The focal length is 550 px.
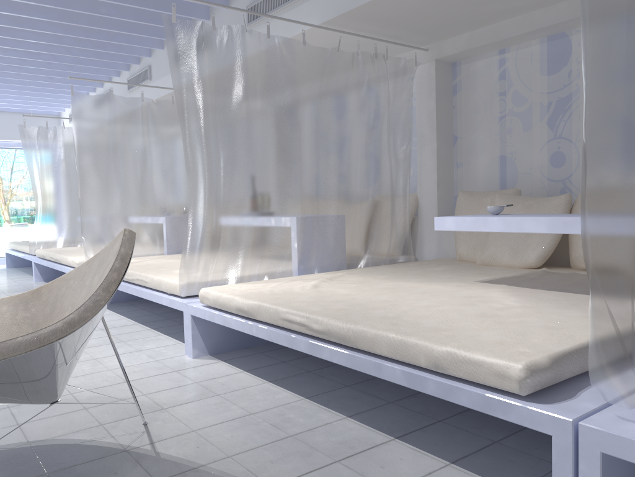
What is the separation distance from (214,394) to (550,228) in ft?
5.18

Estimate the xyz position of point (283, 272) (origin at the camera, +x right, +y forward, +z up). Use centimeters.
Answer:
(-21, 342, -21)

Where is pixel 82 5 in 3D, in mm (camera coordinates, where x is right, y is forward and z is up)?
(-1923, 4494, 1903)

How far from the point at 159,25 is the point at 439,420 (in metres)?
4.25

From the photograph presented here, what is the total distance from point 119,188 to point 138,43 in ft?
5.17

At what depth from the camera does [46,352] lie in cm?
156

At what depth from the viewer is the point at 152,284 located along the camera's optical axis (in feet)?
11.6

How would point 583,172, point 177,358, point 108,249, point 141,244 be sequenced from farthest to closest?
point 141,244, point 177,358, point 108,249, point 583,172

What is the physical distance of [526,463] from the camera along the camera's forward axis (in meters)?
1.72

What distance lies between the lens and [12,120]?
29.0ft

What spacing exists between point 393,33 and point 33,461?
3.31m

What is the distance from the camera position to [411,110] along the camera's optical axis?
13.3 ft

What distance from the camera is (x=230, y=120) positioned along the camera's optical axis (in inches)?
126

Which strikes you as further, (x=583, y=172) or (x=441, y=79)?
(x=441, y=79)

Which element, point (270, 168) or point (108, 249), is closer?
point (108, 249)

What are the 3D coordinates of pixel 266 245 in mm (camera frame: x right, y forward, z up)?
(-315, 3387, -44)

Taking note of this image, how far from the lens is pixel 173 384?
260 centimetres

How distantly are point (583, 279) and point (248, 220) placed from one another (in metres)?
1.84

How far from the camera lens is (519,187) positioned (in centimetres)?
384

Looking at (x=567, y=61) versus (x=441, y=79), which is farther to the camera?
(x=441, y=79)

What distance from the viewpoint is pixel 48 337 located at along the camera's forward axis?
1.54 m

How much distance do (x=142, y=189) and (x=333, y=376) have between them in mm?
3211

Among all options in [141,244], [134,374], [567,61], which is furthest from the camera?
[141,244]
